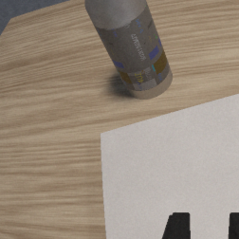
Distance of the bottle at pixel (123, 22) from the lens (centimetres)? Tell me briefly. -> The range from the camera to the bottle at pixel (123, 22) is 28.8 cm.
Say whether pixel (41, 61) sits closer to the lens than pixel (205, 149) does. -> No
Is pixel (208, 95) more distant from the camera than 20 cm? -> Yes
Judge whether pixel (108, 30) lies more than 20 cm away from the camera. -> Yes
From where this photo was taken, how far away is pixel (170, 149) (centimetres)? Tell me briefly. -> Relative to the camera, pixel (170, 149) sits at a depth of 28.5 cm.
